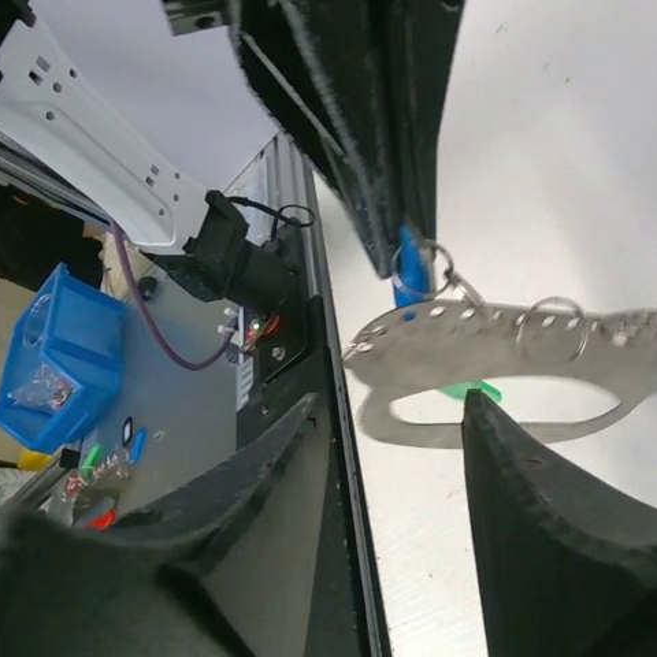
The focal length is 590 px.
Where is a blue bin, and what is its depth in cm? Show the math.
Location: (71, 325)
Edge pixels: (15, 439), (106, 296)
Size in the image = √((106 − 15)² + (439 − 296)²) = 169 px
True size ≈ 24.4 cm
Distance = focal length × true size ÷ size in the image = 590 × 24.4 ÷ 169 = 85.2 cm
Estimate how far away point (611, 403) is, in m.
0.325
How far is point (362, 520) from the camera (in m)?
0.418
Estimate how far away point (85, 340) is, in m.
0.847
